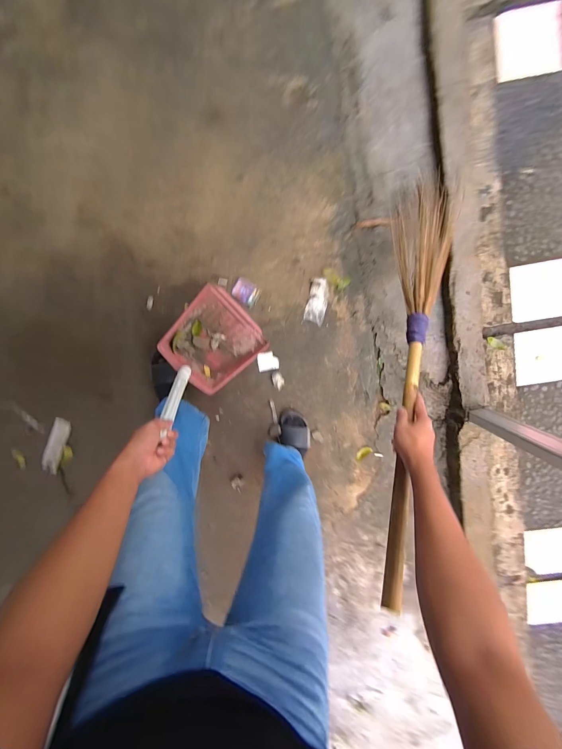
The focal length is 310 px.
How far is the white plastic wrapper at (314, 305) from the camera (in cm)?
110.0
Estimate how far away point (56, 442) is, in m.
1.230
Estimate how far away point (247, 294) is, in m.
1.105
